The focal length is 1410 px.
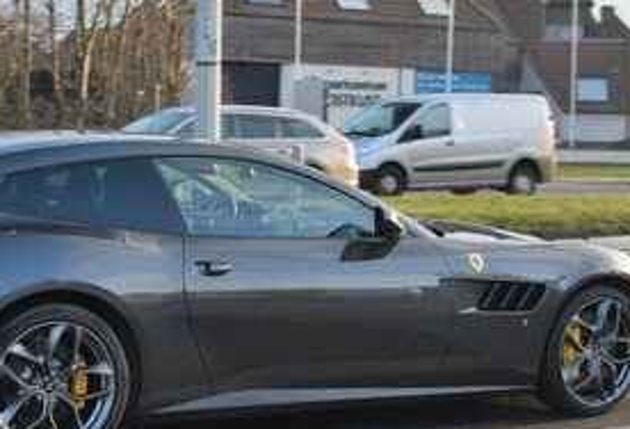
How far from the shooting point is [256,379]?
21.0 feet

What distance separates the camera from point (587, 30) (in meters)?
61.9

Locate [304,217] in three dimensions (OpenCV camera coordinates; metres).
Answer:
(-0.05, 0.02, 6.71)

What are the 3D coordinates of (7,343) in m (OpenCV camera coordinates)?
(-1.28, 0.54, 5.79)

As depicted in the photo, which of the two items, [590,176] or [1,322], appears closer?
[1,322]

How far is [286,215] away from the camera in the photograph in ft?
21.9

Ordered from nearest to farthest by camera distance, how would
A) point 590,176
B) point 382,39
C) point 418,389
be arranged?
point 418,389
point 590,176
point 382,39

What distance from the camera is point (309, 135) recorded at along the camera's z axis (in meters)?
21.7

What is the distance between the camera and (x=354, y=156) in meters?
22.7

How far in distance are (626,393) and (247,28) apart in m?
43.0

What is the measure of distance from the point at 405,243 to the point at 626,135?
181 ft

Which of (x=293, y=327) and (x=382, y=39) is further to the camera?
(x=382, y=39)

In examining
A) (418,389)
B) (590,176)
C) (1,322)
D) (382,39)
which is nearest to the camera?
(1,322)

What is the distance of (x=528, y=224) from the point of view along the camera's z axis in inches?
680

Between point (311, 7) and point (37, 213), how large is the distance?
46.4 m

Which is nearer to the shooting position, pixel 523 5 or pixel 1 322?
pixel 1 322

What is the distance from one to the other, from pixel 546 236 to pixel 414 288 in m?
10.3

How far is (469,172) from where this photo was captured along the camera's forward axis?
25.2 metres

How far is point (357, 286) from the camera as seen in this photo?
6634 mm

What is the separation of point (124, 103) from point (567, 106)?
2378 cm

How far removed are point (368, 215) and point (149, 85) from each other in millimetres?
35396

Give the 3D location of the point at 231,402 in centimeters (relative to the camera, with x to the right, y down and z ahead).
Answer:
(-38, 85, 635)

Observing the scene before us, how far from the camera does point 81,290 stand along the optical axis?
595 centimetres
